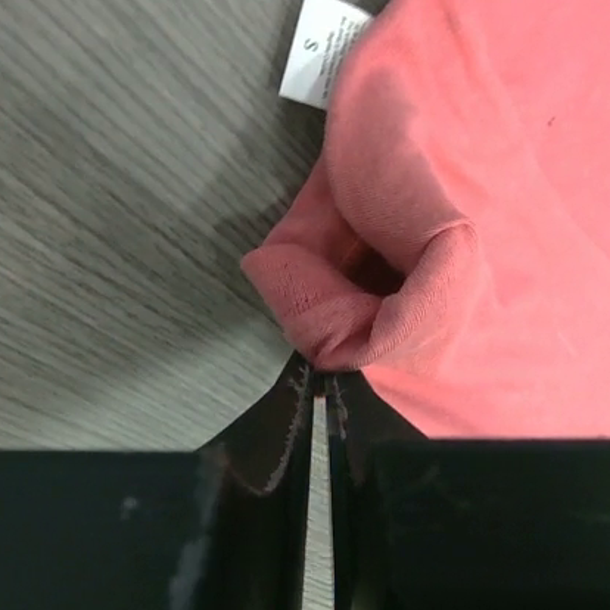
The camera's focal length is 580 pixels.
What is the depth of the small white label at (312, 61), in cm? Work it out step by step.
True size ≈ 2.5 cm
Opposite edges: (296, 99), (341, 0)
Size in pixels = sqrt((341 - 296)^2 + (99 - 0)^2) = 109 px
Distance = focal length * true size / size in pixels = 580 * 2.5 / 109 = 13.3 cm
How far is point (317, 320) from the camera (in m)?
0.130
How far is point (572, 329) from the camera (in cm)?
23.3
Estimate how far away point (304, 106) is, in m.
0.149
